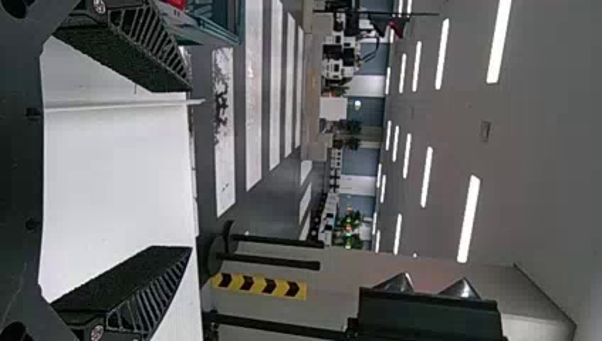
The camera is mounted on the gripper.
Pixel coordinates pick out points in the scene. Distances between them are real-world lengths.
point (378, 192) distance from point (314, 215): 3.95 meters.
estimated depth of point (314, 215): 10.34 meters.
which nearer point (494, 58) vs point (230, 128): Point (230, 128).
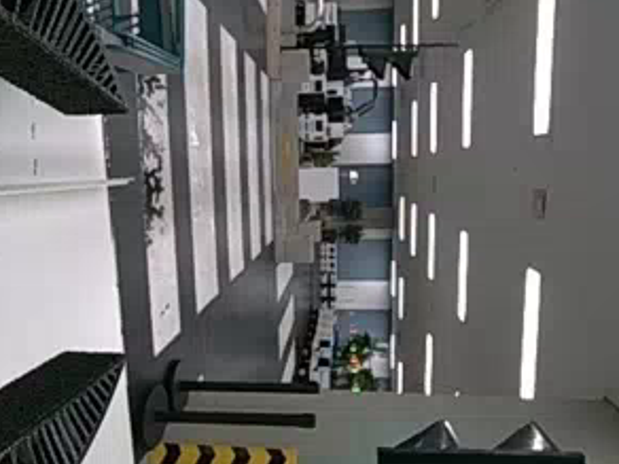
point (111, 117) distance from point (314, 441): 1.98 meters.
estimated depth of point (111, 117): 2.04 meters.
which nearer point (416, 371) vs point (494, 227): Point (494, 227).
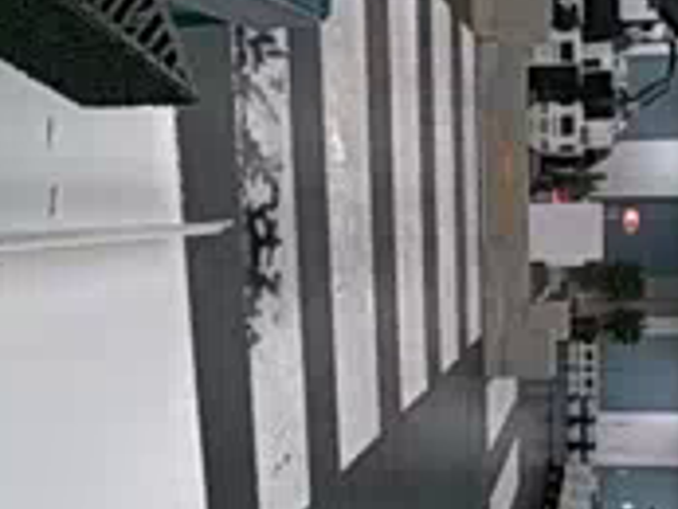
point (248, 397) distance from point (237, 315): 0.25 meters.
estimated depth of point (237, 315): 2.45 meters.
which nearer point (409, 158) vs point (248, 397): Point (248, 397).
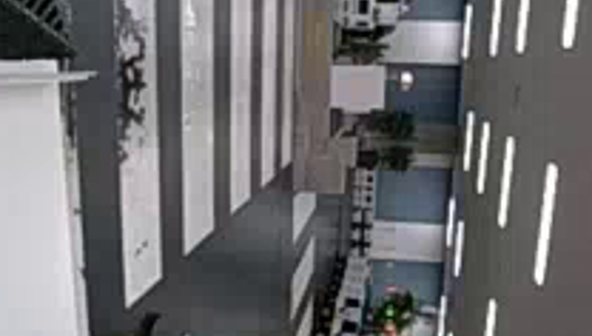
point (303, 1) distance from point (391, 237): 7.79 meters.
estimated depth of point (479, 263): 9.91 meters.
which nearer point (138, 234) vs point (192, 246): Point (138, 234).
